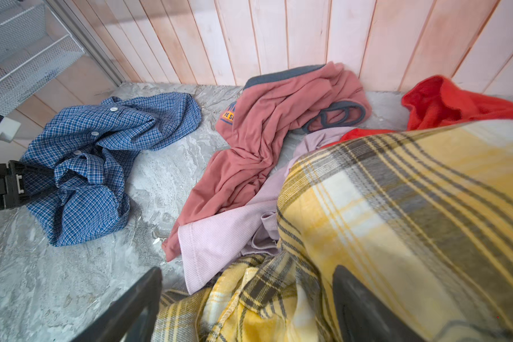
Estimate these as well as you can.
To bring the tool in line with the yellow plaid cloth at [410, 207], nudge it right.
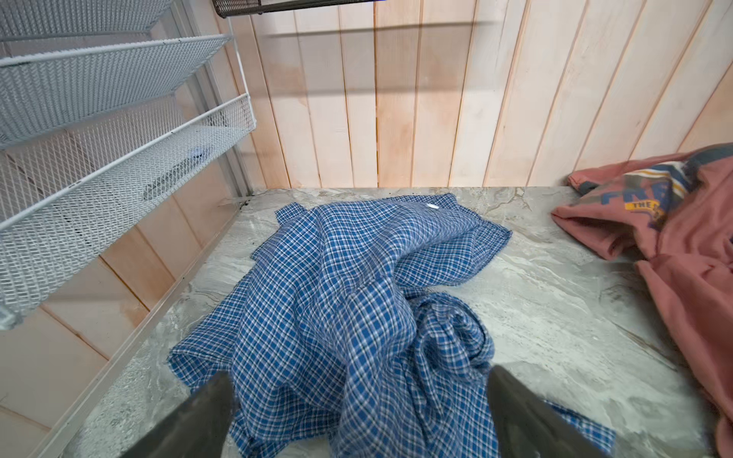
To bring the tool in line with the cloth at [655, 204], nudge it right.
